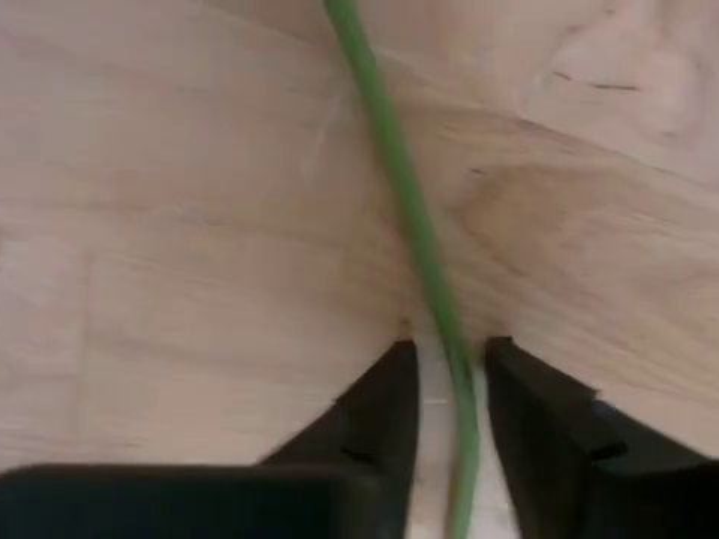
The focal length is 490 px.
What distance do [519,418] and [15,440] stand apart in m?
0.105

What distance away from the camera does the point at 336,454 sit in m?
0.057

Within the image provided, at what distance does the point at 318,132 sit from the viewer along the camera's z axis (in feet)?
0.261

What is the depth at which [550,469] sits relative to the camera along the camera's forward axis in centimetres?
6.2

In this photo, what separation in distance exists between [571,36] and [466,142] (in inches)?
0.90

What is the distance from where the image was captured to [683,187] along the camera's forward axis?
0.081 m

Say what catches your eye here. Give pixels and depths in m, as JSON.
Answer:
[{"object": "loose flower stem", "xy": [424, 262], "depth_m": 0.087}]

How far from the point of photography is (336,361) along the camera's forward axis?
98mm

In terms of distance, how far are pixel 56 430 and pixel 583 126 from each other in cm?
12.0

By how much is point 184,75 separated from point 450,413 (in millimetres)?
79

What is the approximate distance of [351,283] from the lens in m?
0.090

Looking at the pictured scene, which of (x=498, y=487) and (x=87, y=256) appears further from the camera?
(x=498, y=487)

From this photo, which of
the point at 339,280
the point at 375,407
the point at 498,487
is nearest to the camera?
the point at 375,407

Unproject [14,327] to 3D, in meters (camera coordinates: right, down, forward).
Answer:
(-0.065, 0.011, 0.097)

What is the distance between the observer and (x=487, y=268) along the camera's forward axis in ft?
0.286

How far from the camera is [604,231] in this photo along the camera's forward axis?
8.3cm

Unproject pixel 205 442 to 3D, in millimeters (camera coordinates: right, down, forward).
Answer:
(-33, 38, 108)
